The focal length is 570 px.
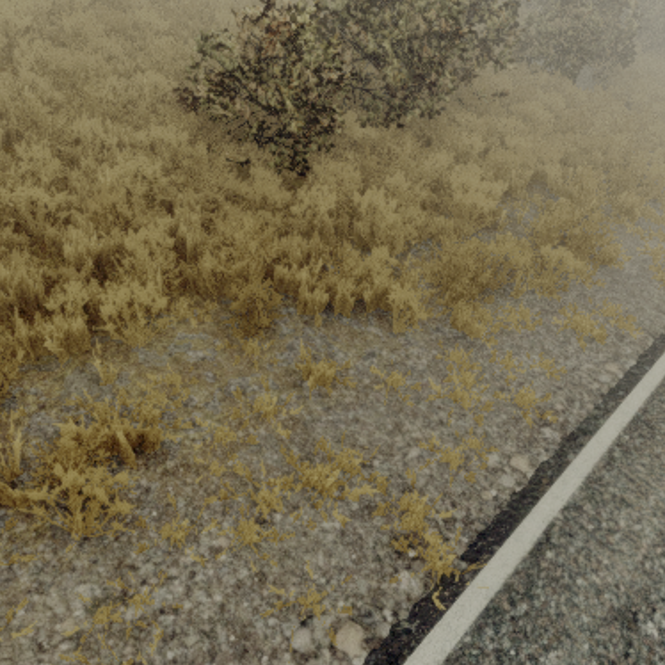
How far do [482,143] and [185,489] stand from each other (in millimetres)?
8481

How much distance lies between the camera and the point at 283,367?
17.3ft

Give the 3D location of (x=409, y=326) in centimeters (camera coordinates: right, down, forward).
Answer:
(86, -5, 623)

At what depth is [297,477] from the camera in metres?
4.37

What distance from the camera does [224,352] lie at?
5233 mm

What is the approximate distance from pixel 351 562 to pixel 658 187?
10.9 metres

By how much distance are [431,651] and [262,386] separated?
253 centimetres

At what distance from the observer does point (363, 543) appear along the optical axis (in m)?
4.06

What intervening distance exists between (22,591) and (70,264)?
3205mm

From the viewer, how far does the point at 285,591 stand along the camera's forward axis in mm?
3661

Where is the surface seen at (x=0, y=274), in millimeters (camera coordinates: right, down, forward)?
(-2832, -470, 5106)

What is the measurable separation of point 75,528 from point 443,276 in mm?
4824

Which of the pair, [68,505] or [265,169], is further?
[265,169]

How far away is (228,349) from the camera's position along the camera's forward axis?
528cm

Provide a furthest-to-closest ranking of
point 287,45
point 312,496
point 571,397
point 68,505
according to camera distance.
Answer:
1. point 287,45
2. point 571,397
3. point 312,496
4. point 68,505

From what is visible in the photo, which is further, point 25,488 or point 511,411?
point 511,411

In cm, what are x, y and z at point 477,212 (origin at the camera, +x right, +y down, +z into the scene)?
(204, -164, 796)

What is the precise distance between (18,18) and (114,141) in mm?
3383

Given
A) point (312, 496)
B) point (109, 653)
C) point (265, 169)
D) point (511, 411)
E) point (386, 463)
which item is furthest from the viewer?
point (265, 169)

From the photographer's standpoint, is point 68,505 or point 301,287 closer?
point 68,505

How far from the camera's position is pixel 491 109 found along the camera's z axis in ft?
40.8

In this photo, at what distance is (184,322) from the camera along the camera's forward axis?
5465 mm

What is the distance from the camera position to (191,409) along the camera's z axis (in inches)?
183
